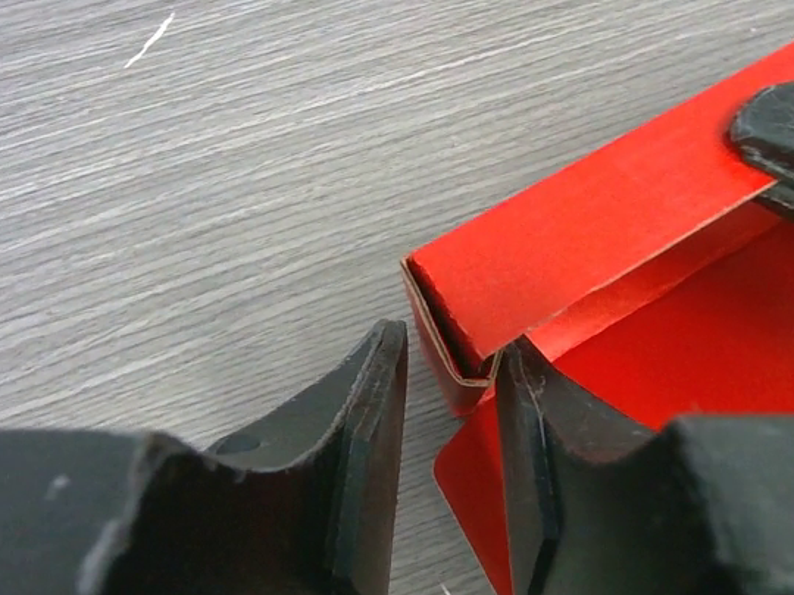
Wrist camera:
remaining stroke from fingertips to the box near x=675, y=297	0.026 m
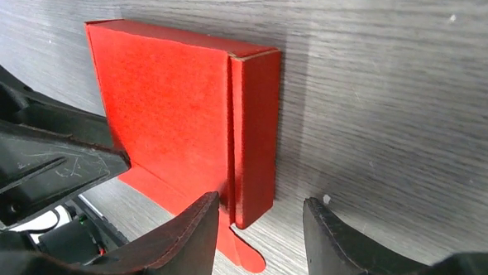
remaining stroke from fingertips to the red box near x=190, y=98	0.027 m
